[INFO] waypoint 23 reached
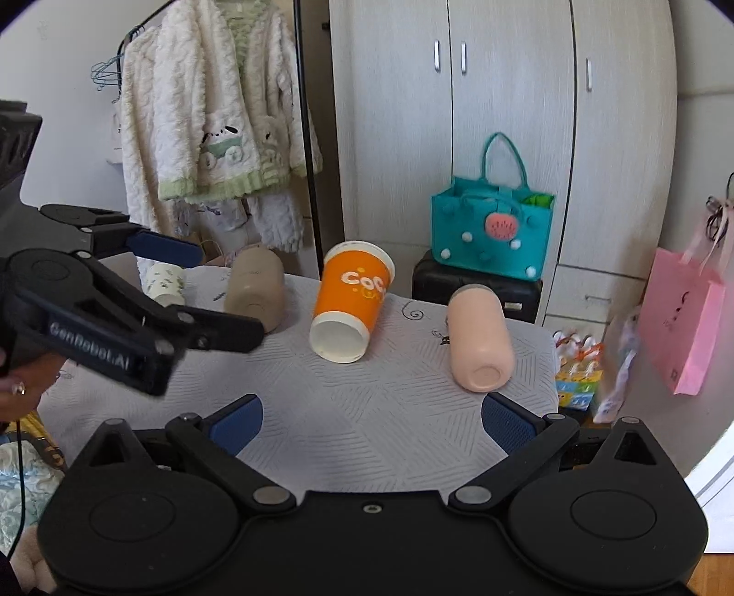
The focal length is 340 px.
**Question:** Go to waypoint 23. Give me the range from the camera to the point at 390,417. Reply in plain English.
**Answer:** Somewhere near 0.292 metres.

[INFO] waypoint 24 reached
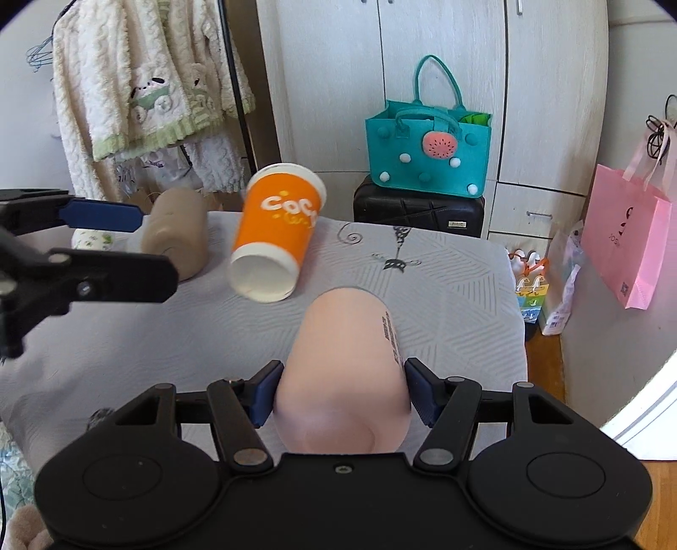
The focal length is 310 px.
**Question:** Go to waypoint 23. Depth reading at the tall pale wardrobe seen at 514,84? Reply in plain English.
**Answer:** It's about 0.702 metres away.

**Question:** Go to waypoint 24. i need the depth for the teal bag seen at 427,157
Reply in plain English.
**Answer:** Roughly 0.683 metres.

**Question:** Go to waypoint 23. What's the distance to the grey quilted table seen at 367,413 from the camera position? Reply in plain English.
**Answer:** Looks like 0.298 metres.

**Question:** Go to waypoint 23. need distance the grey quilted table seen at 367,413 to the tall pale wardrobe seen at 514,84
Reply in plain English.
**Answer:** Best guess: 0.912 metres.

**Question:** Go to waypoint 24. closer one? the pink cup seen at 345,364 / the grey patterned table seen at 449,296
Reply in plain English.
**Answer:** It's the pink cup.

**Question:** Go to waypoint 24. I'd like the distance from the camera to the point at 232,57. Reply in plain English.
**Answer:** Maybe 0.560 metres.

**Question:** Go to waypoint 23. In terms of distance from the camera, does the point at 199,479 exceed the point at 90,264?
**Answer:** No

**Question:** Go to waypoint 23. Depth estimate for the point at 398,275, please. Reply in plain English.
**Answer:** Maybe 1.135 metres.

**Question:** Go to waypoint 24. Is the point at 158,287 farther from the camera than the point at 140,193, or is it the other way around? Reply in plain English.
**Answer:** The point at 140,193 is deeper.

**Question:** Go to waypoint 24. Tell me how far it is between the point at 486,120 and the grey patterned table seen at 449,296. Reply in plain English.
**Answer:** Best guess: 0.644 metres.

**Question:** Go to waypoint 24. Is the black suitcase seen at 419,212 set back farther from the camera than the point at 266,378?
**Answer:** Yes

